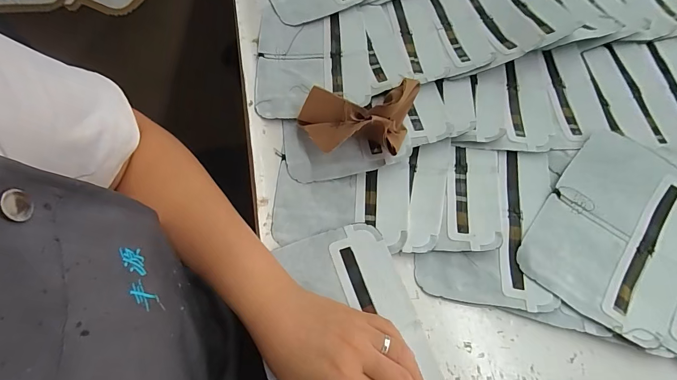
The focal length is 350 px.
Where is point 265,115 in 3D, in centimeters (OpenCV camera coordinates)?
(-8.0, -8.2, 38.1)

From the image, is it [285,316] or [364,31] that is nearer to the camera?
[285,316]

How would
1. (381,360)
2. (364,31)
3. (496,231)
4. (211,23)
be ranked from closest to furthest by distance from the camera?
(381,360) < (496,231) < (364,31) < (211,23)

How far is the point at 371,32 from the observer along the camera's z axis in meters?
0.435

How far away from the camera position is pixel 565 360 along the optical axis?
293 mm

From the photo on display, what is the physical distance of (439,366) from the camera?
288 mm

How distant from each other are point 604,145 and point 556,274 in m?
0.156

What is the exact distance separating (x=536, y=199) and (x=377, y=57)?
241 mm

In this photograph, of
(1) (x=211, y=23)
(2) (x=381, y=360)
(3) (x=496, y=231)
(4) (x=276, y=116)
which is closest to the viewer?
(2) (x=381, y=360)

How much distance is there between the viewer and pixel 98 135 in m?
0.239

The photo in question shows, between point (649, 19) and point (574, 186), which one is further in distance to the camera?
point (649, 19)

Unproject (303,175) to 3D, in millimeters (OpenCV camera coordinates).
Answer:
(-36, -15, 352)

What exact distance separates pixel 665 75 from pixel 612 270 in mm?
275

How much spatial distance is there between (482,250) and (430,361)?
4.26 inches

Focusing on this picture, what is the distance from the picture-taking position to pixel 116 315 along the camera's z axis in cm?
17.4

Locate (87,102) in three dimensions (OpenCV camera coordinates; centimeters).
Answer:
(-17.1, -6.0, 23.7)

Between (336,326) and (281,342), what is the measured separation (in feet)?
0.132

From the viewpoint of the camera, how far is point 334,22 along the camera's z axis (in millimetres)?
447

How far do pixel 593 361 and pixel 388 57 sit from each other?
0.365 meters

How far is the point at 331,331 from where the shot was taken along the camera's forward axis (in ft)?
0.827

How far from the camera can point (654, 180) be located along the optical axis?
1.145 ft

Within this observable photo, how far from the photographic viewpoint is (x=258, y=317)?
0.839ft

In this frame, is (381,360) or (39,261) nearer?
(39,261)
